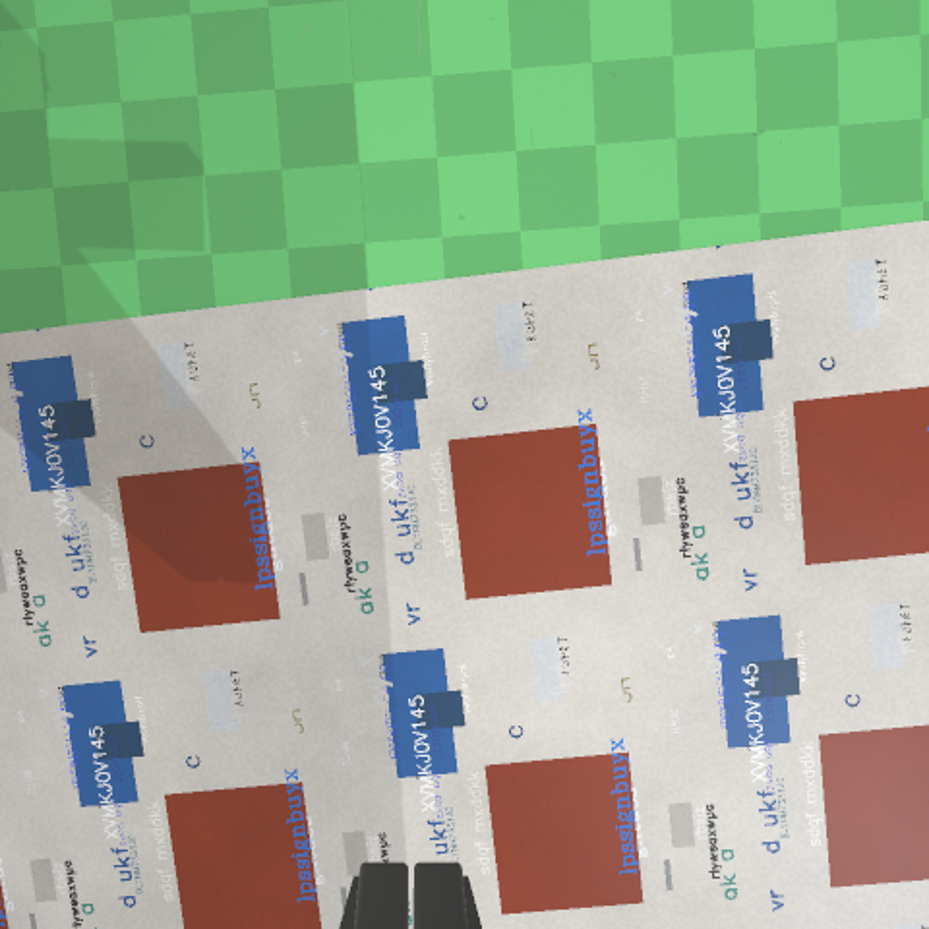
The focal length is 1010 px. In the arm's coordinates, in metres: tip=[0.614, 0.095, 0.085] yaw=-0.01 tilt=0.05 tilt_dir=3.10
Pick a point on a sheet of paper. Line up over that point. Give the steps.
Sheet of paper: pixel (442, 600)
Going straight down, the gripper lands at: (429, 730)
Error right in the picture ≈ 0.003 m
Error up in the picture ≈ 0.027 m
Picture right, in the arm's axes = (cos(yaw), sin(yaw)) = (cos(-0.01), sin(-0.01)) = (1.000, -0.010)
Picture up, in the arm's axes = (-sin(yaw), cos(yaw)) = (0.010, 1.000)
Move = error right × picture right + error up × picture up = 0.003 × (1.000, -0.010) + 0.027 × (0.010, 1.000) = (0.003, 0.027) m
Target = tip + move = (0.614, 0.095) + (0.003, 0.027) = (0.617, 0.122) m
Distance to move = √(0.003² + 0.027²) = 0.027 m
Lined up to begin with (within 0.02 m)? 0.027 ≥ 0.02, so no
